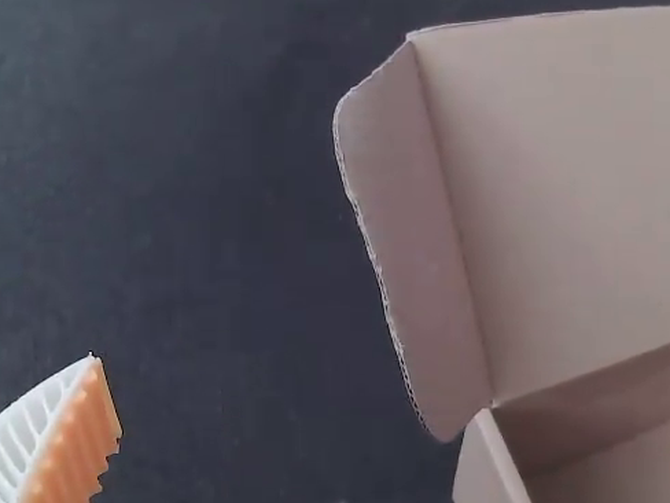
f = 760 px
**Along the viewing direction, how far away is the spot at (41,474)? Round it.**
Depth: 10 centimetres.

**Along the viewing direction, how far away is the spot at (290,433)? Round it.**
Depth: 34 centimetres.

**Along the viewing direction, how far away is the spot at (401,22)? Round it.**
Depth: 53 centimetres.

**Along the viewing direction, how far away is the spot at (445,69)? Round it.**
Depth: 25 centimetres.

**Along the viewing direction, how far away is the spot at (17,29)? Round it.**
Depth: 56 centimetres.

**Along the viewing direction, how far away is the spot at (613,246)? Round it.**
Depth: 26 centimetres.

